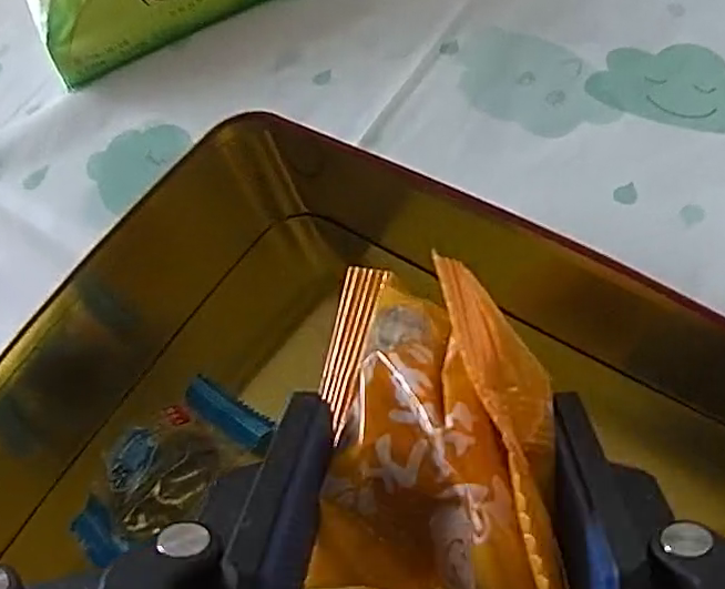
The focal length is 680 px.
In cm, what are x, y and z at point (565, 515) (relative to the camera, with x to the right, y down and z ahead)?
(2.7, 3.1, 8.7)

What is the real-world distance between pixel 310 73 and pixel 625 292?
0.166 meters

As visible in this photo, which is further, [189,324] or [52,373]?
[189,324]

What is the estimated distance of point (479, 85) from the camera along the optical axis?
231 mm

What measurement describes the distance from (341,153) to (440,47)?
0.108 meters

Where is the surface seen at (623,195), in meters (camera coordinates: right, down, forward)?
(0.079, -0.029, 0.194)

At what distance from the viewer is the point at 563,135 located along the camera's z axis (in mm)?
211

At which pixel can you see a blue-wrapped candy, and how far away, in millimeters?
(163,468), 159 millimeters

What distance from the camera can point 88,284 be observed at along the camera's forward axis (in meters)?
0.166

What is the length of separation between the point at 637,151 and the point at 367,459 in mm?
148

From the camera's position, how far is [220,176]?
7.19 inches

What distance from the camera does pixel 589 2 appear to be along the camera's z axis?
24.1 cm

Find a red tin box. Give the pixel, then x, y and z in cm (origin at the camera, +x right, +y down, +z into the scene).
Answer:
(58,307), at (-7.8, 0.5, 16.2)

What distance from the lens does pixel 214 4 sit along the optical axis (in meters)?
0.274

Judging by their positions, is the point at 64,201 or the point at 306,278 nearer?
the point at 306,278

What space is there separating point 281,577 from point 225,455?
90 millimetres

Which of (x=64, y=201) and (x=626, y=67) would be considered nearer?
(x=626, y=67)

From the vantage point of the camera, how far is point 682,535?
7.3 centimetres

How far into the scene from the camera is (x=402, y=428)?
0.103m
